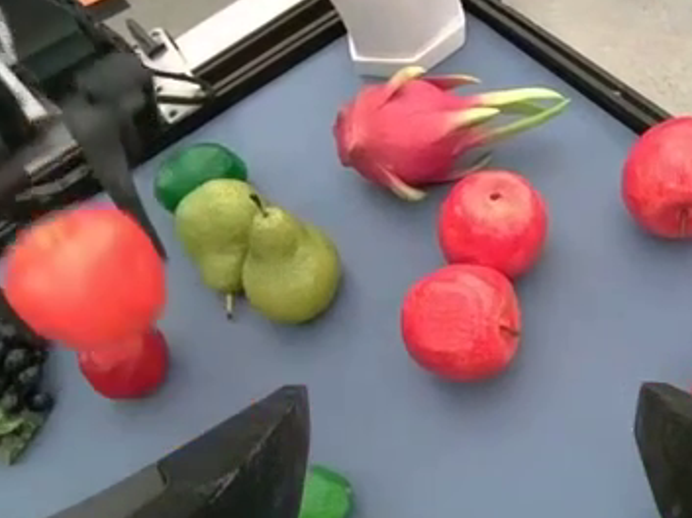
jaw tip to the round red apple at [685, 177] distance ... 36.3 centimetres
